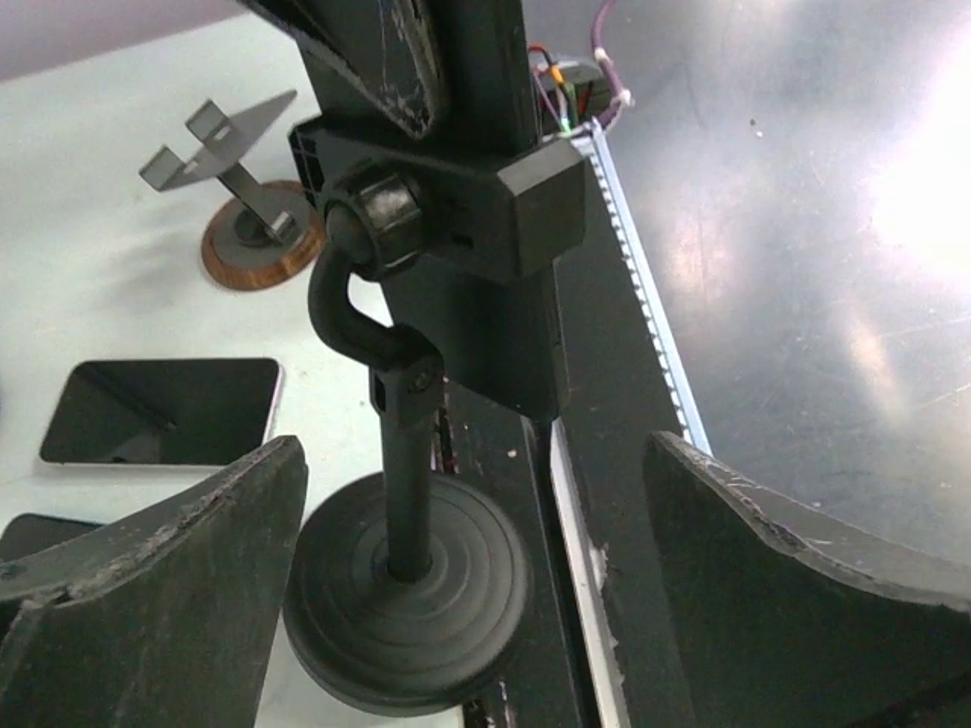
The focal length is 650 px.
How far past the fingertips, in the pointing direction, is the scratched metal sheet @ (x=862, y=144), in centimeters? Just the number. 26.9
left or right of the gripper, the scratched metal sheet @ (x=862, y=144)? right
